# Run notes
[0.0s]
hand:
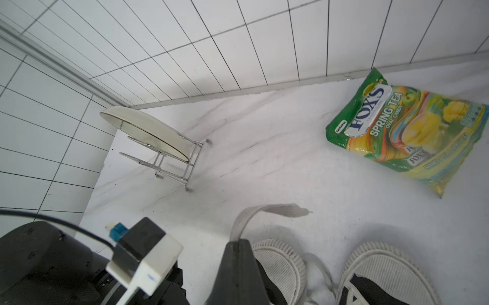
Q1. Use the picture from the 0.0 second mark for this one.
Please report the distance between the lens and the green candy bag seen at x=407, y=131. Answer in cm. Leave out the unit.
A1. 24.4

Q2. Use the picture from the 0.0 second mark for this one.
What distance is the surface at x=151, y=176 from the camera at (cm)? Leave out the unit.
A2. 48.0

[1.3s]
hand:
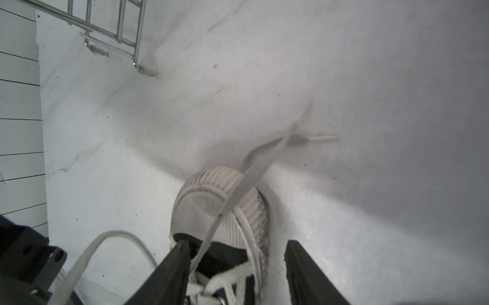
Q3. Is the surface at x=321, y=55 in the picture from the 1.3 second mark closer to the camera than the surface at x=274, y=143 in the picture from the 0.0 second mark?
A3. Yes

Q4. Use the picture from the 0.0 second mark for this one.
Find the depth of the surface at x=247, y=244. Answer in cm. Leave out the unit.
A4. 8.8

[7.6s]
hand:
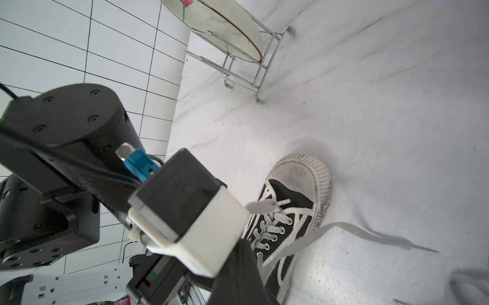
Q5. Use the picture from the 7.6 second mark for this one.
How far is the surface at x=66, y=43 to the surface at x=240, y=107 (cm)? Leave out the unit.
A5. 50.4

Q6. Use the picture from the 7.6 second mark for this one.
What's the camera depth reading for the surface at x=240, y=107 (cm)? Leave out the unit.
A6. 38.3

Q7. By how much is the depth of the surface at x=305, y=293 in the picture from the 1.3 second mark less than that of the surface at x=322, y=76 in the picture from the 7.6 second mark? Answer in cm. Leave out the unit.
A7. 18.4

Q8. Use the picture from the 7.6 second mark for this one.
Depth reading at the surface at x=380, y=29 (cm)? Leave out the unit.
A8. 21.0

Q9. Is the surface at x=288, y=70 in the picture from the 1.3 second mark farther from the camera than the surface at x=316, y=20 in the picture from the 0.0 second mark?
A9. No

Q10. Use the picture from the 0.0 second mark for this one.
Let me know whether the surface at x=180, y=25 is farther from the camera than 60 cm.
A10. No

